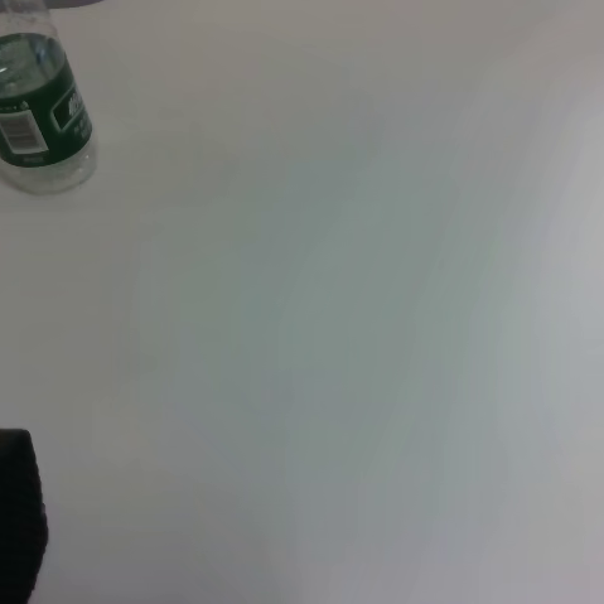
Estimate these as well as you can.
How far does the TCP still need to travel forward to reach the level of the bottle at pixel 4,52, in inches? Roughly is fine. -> 12 in
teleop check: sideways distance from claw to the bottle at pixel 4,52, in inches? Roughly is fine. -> 7 in to the left
